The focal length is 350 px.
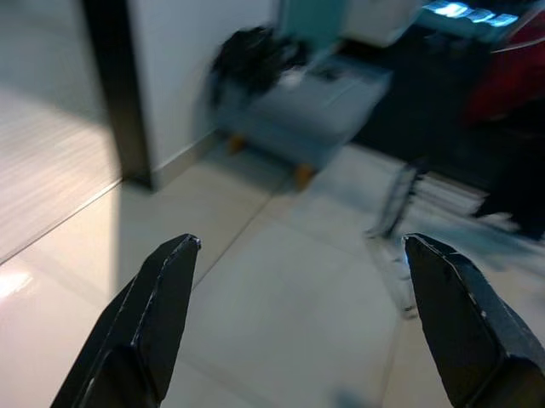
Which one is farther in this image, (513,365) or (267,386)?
(267,386)

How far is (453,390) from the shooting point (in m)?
0.079

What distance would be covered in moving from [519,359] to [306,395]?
853 mm

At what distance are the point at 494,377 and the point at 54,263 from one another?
3.368 ft

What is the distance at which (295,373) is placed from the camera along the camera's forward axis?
2.725 feet

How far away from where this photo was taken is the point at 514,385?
0.066m

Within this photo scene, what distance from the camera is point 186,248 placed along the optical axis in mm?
95

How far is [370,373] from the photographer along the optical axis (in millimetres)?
861

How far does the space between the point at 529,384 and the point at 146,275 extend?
8.6 cm

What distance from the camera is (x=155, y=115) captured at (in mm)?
961

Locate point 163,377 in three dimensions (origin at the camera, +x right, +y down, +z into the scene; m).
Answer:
(-0.024, 0.039, 0.074)

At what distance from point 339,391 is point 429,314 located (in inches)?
33.44

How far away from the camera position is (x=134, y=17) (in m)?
0.793

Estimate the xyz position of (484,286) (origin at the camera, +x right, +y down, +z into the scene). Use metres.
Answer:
(0.048, 0.019, 0.077)

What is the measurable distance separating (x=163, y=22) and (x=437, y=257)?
0.952 m

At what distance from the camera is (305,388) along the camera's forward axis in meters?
0.812

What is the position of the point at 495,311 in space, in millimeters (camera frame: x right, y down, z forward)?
(46, 23, 71)

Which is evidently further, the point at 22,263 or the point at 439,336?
the point at 22,263

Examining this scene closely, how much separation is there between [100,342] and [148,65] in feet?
3.058

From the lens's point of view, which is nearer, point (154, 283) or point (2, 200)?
point (154, 283)

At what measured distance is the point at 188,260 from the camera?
0.095 meters
